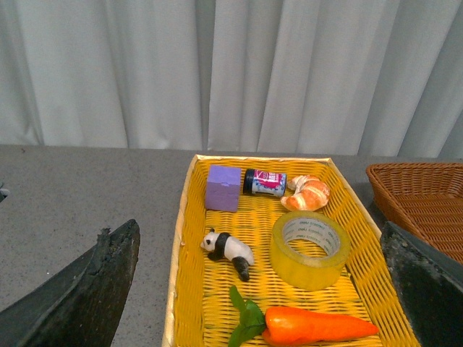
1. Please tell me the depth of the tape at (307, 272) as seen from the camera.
It's about 14.8 in away.
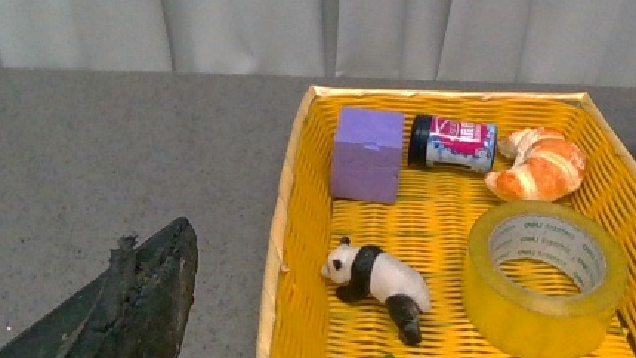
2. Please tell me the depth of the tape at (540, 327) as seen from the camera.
It's about 14.8 in away.
